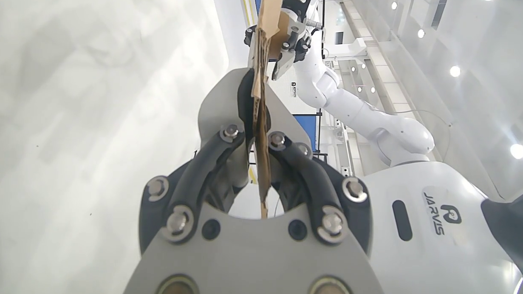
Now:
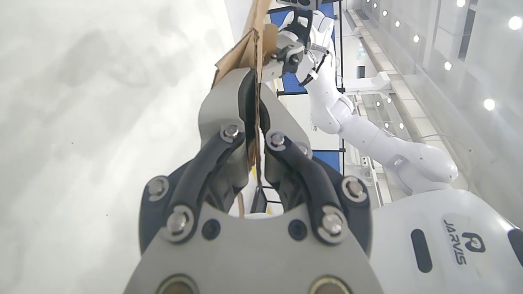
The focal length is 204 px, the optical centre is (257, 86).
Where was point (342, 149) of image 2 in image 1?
[319, 113]
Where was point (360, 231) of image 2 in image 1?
on the gripper
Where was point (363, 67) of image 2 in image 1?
[341, 33]
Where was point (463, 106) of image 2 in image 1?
[430, 73]
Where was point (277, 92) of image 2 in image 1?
hidden
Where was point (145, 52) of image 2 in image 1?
[118, 31]
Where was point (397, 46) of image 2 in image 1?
[375, 13]
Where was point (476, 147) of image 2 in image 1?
[438, 110]
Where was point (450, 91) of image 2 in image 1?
[420, 58]
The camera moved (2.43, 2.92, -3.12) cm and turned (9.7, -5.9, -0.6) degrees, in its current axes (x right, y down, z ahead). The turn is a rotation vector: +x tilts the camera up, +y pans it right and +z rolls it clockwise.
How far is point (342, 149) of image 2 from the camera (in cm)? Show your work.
Match in image 1: (319, 113)
Lens distortion: small
With the camera's turn undone = (319, 113) rotated by (-9.7, 5.9, 0.6) degrees = (345, 152)
Disparity in x = 345 − 342 = 3 px, too small to triangulate
Estimated depth ≈ 401.7 cm
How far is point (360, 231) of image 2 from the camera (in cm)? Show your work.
Match in image 1: it moves with the camera, so can't triangulate
Estimated depth ≈ 6.0 cm
